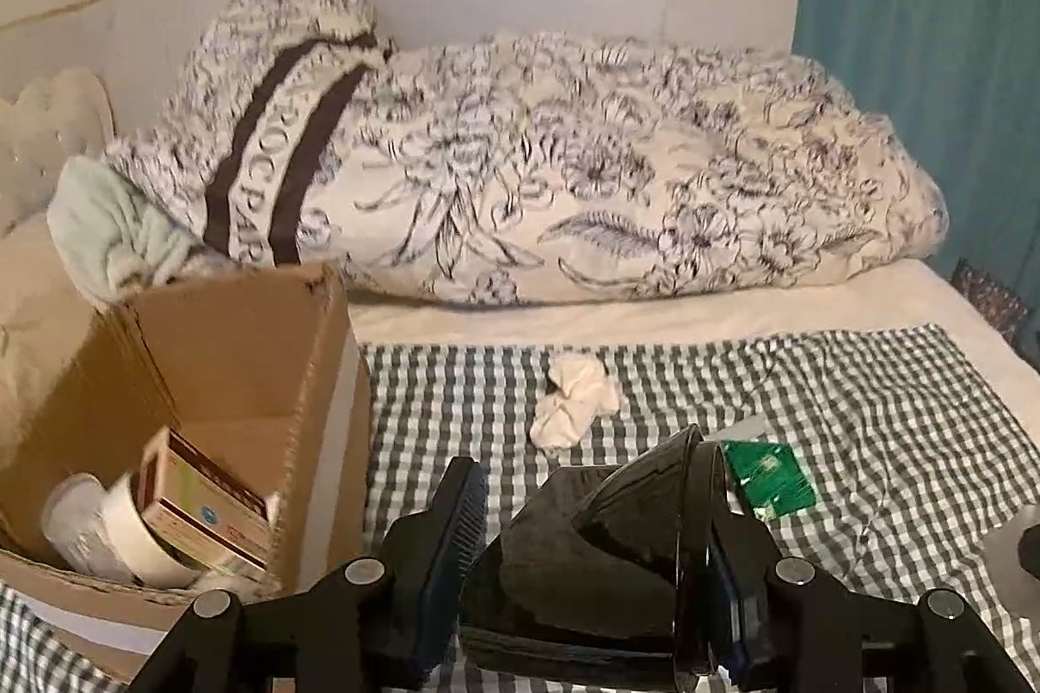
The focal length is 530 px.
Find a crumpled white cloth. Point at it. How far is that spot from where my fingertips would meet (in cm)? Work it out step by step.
Where the fingertips would meet: pixel (575, 477), depth: about 13.1 cm
Crumpled white cloth: pixel (570, 405), depth: about 43.1 cm
Forward = object depth - fingertip depth = 43.1 - 13.1 = 30.0 cm
Right of the fingertips: about -0.5 cm
Down from the fingertips: about 1.9 cm
Total distance = sqrt(forward^2 + right^2 + down^2) = sqrt(30.0^2 + (-0.5)^2 + 1.9^2) = 30.1 cm
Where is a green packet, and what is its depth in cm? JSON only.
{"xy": [769, 474], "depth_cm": 38.7}
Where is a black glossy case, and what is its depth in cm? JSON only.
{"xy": [599, 575], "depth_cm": 9.2}
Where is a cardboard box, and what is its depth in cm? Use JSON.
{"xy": [255, 342], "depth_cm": 38.5}
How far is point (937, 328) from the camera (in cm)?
56.0
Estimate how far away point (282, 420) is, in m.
0.430
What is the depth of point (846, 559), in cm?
33.6
